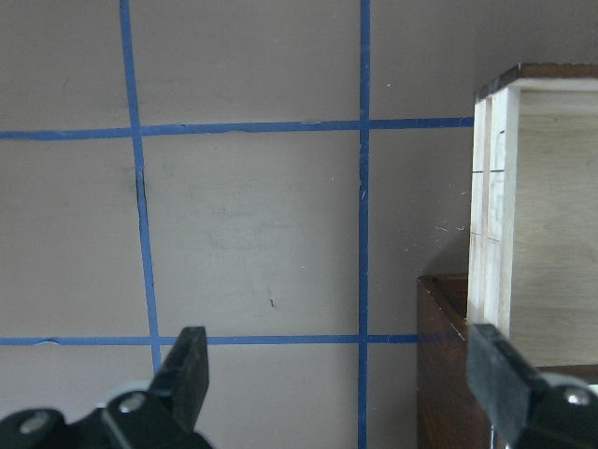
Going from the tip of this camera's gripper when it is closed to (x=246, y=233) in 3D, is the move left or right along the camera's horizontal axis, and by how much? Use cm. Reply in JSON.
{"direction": "left", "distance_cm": 7.7}

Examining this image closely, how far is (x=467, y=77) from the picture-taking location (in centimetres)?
44.0

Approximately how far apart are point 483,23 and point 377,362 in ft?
1.23

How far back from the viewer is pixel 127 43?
1.448 feet

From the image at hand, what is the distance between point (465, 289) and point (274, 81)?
28.6 cm

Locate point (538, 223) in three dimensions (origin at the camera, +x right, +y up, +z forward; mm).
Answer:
(185, 0, 347)

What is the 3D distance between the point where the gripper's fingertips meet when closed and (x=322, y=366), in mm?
364

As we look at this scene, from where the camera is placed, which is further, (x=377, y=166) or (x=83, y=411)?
(x=83, y=411)

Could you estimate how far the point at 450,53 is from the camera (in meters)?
0.44

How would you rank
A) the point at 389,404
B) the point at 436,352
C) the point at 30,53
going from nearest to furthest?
the point at 436,352 → the point at 30,53 → the point at 389,404

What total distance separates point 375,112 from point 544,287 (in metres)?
0.23

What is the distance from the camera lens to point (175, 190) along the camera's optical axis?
46.8 centimetres

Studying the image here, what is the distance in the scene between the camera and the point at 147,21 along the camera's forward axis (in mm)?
437

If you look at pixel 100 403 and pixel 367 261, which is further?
pixel 100 403

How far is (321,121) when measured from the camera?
0.45 metres

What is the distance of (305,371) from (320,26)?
37.3 centimetres

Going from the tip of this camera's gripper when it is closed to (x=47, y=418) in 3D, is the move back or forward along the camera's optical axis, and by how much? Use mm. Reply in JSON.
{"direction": "back", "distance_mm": 66}

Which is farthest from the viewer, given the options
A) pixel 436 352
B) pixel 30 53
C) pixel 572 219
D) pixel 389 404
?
pixel 389 404

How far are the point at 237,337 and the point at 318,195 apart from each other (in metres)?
0.19

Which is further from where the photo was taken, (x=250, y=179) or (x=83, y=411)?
(x=83, y=411)

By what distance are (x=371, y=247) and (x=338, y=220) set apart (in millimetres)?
46

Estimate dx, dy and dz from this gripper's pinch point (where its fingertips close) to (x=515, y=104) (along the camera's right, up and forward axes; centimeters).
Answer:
(12.7, 11.8, 13.1)

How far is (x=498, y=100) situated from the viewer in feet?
1.00

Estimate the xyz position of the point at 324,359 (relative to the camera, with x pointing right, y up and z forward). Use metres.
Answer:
(0.021, -0.156, 0.500)

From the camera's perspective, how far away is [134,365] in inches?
20.00

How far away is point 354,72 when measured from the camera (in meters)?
0.44

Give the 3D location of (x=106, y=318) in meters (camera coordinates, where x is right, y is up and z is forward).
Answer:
(-0.228, -0.108, 0.498)
